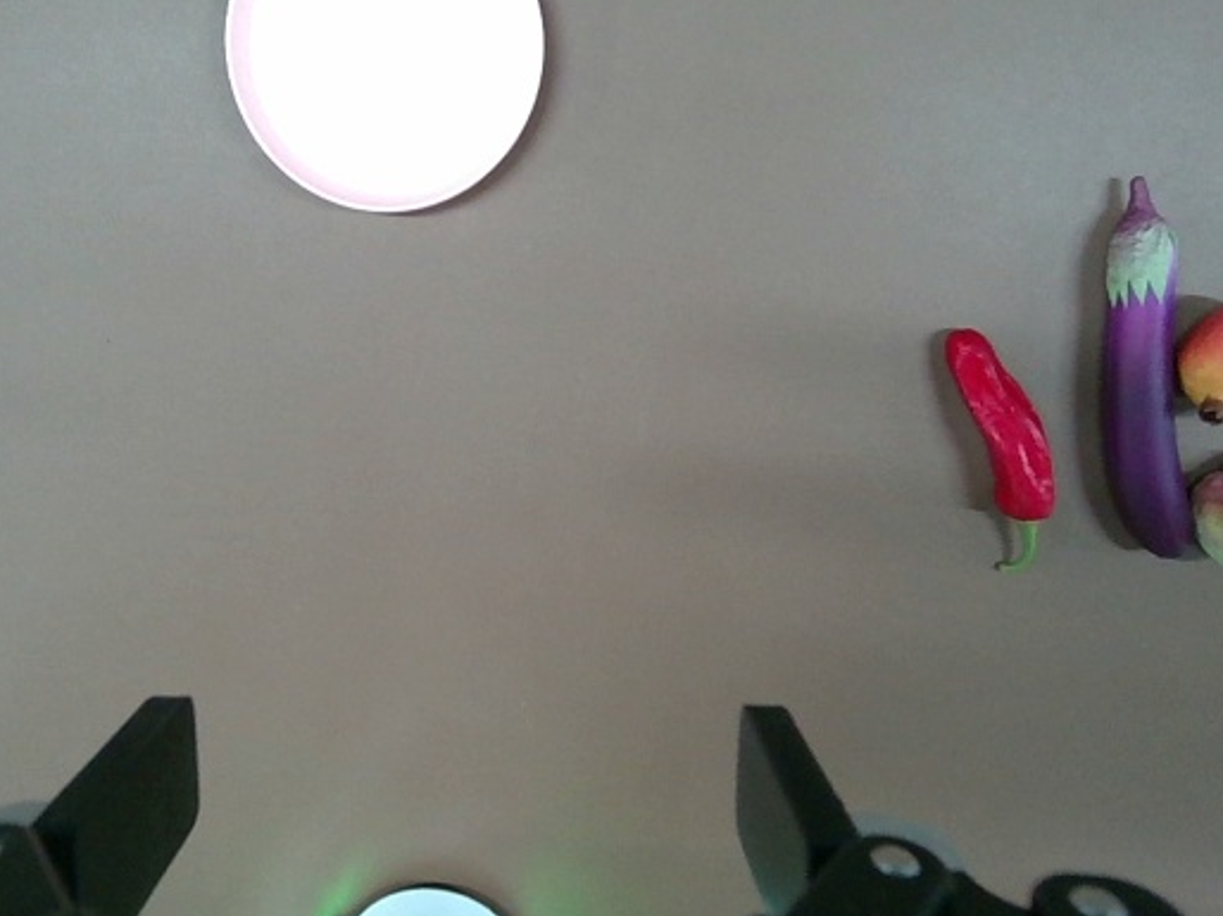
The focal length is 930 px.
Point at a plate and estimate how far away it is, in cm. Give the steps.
Pixel: (384, 41)
Edges: (227, 41), (543, 41)
Apparent span = 543 − 227 = 316 px
Actual span ≈ 19.7 cm
Depth = focal length × actual span ÷ apparent span = 930 × 19.7 ÷ 316 = 58.0 cm
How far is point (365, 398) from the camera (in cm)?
64.4
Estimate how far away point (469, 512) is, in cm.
66.0
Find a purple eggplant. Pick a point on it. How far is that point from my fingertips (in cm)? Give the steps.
Where the fingertips would meet: pixel (468, 758), depth ≈ 16.4 cm
Purple eggplant: pixel (1140, 441), depth ≈ 59.1 cm
Ahead = object depth − fingertip depth = 59.1 − 16.4 = 42.7 cm
Right of the fingertips ≈ 40.7 cm
Down from the fingertips ≈ -4.2 cm
Straight-line distance = √(ahead² + right² + down²) = √(42.7² + 40.7² + (-4.2)²) = 59.1 cm
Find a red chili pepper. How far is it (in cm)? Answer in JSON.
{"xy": [998, 400], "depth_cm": 59.0}
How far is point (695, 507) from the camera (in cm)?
65.0
